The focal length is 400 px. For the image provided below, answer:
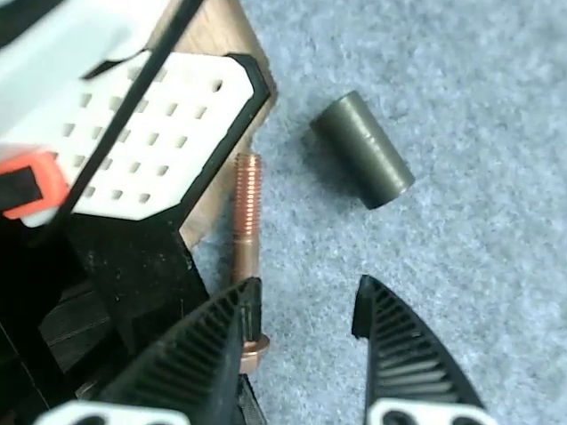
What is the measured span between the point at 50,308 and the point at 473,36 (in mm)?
178

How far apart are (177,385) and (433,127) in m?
0.105

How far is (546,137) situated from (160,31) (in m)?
0.127

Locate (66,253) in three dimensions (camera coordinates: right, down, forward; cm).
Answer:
(-8.1, 1.5, 15.2)

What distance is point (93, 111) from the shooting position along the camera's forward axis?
0.408 ft

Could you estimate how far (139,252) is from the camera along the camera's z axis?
147 mm

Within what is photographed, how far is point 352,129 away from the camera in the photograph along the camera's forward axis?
4.67 inches

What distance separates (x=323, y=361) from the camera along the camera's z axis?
0.487 ft

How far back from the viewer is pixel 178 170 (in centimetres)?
13.0

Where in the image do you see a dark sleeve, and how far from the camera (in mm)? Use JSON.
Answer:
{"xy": [363, 150], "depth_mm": 119}

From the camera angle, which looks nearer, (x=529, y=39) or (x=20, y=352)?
(x=529, y=39)

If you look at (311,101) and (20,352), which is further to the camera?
(20,352)

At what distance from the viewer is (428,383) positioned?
83 millimetres

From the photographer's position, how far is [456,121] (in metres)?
0.128

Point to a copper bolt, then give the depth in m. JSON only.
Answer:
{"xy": [246, 213], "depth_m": 0.135}

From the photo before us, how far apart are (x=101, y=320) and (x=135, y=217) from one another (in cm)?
5.1

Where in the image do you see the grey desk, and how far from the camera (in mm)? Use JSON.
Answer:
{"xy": [471, 98], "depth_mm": 127}

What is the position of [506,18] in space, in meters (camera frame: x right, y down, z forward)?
(0.068, -0.060, 0.121)

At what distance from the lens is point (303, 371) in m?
0.150
